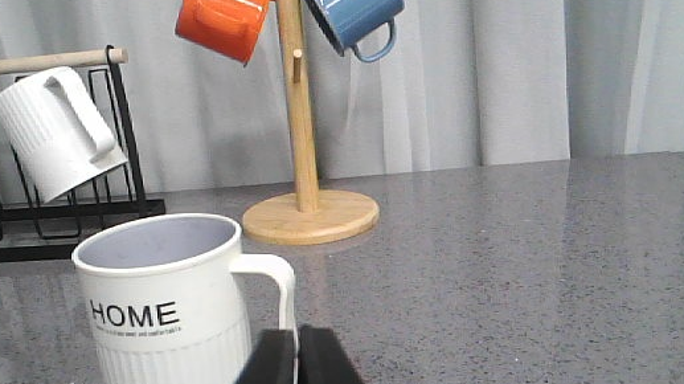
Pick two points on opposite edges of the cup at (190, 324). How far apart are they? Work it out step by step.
True span ≈ 10.0 cm
Endpoints: (97, 349), (293, 298)
Span in pixels = √((293 − 97)² + (349 − 298)²) = 203 px
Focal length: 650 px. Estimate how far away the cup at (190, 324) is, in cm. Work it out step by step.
Distance from the camera = focal length × true span ÷ span in pixels = 650 × 10.0 ÷ 203 = 32.0 cm
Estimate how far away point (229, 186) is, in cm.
81.8
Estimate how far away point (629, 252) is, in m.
0.496
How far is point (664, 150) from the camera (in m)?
0.738
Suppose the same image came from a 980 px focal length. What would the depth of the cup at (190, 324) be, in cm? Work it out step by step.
Distance from the camera = focal length × true span ÷ span in pixels = 980 × 10.0 ÷ 203 = 48.3 cm
